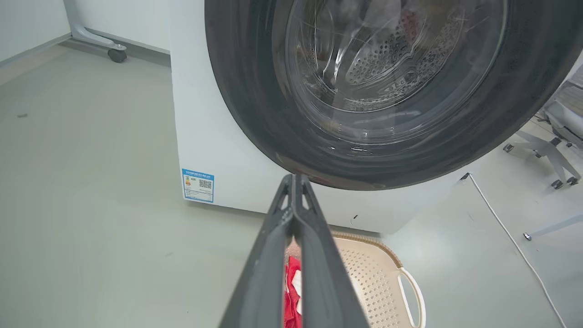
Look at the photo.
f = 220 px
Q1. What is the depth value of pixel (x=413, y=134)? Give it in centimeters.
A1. 40.5 centimeters

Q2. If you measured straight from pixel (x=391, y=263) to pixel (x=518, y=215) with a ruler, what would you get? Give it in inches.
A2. 49.2 inches

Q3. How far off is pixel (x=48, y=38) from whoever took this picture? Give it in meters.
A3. 0.702 meters

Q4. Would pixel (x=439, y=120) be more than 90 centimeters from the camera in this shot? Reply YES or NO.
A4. NO

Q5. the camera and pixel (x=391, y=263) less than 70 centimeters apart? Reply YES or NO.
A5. YES

